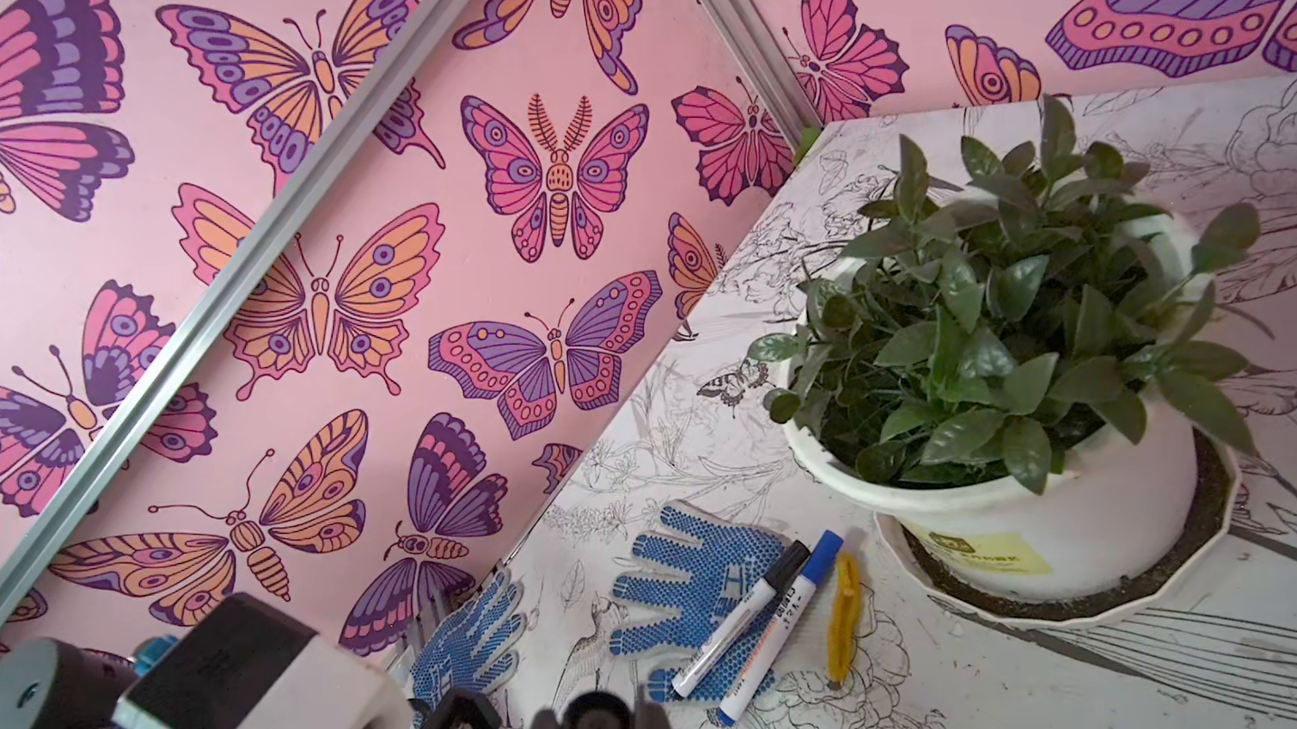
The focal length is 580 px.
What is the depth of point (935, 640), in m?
0.33
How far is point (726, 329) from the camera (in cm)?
61.6
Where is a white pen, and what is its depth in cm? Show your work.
Position in the image: (784, 568)
Edge pixels: (674, 692), (805, 547)
Size in the image = √((805 − 674)² + (692 − 547)²) = 195 px
True size ≈ 13.3 cm
Depth = focal length × true size ÷ size in the image = 580 × 13.3 ÷ 195 = 39.6 cm
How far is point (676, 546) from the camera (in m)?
0.50
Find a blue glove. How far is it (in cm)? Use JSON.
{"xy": [704, 558], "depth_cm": 47.1}
